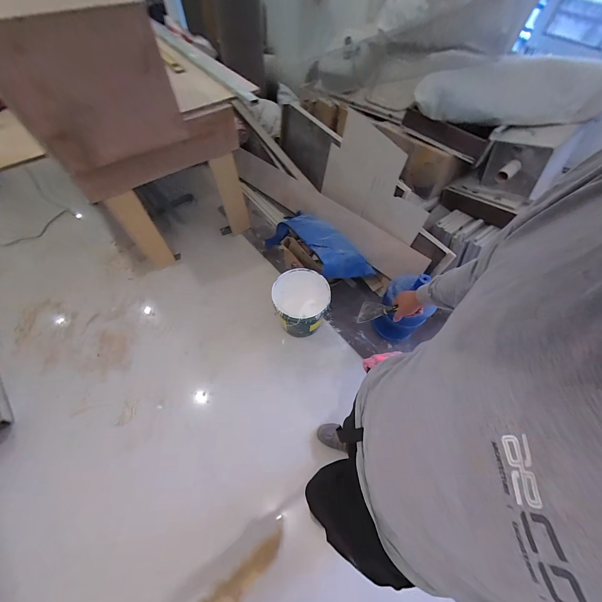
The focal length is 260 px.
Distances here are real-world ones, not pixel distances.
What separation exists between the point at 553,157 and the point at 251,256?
163.9 cm

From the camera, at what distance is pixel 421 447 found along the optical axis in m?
0.30

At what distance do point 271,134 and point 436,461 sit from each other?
2.31 metres

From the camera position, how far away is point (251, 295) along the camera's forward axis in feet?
5.35

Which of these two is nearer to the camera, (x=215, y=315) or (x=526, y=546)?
(x=526, y=546)

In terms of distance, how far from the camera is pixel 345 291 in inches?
60.97

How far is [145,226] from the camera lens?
1.57 meters

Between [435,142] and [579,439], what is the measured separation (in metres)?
1.47

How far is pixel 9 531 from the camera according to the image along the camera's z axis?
3.309ft

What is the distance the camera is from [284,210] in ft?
6.44

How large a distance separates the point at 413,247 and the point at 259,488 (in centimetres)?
144.1

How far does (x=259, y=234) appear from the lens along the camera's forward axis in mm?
1867

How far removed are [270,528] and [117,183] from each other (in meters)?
1.71

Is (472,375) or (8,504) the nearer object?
(472,375)

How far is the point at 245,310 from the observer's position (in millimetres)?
1553

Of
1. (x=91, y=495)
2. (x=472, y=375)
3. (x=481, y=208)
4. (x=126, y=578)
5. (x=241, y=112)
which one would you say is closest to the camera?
(x=472, y=375)

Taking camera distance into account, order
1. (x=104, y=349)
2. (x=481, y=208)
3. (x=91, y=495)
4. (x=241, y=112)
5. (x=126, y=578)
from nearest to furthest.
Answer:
(x=126, y=578), (x=91, y=495), (x=481, y=208), (x=104, y=349), (x=241, y=112)

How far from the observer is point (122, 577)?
36.46 inches

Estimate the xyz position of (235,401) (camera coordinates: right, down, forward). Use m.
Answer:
(-0.349, 0.537, 1.374)

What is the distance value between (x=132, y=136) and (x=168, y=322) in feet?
3.09

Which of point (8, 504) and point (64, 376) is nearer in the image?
point (8, 504)

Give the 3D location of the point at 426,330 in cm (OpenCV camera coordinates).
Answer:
(71.4, 16.6, 146.4)

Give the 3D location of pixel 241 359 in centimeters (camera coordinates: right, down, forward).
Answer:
(-33.5, 33.0, 145.5)
